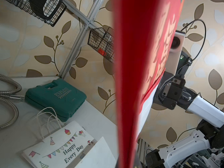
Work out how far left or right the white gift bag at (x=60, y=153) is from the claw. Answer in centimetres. 22.3 centimetres to the left
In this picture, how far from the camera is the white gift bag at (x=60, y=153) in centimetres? 36.8 centimetres
